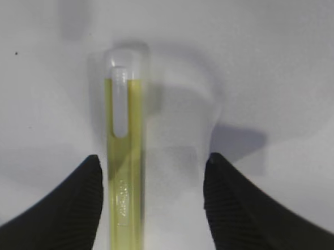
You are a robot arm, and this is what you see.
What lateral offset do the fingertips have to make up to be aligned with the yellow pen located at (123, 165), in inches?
Left: 0.5 in.
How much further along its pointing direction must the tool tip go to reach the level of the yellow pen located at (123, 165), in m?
0.008 m.
